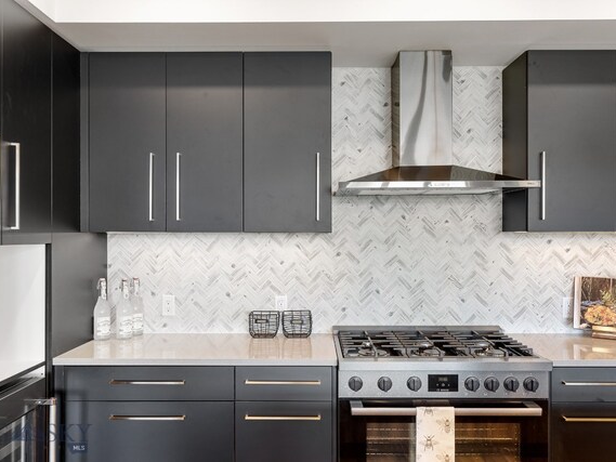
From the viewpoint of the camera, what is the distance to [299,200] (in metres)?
2.38

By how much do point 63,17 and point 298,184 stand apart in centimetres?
124

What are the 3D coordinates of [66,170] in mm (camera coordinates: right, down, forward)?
(-1103, -277, 2248)

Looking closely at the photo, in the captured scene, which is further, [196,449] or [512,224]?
[512,224]

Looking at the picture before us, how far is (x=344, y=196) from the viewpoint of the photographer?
8.77 ft

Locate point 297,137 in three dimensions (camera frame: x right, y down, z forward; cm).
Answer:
(-5, -45, 238)

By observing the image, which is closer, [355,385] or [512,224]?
[355,385]

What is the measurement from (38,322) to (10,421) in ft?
1.41

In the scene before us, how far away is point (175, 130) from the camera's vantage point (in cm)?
239

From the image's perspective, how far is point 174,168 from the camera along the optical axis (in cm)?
239

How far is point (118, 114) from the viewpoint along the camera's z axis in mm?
2391

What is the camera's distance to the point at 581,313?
261 centimetres

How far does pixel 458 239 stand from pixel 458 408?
98cm

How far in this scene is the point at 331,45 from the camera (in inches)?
93.0

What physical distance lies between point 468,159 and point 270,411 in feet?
5.50

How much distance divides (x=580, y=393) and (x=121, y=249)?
7.65 ft

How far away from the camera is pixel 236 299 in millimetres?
2702

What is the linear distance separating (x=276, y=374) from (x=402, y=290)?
0.93m

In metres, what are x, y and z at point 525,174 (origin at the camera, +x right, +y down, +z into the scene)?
(1.06, -0.28, 2.41)

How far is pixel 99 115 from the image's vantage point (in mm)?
2393

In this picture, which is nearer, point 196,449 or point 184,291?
point 196,449
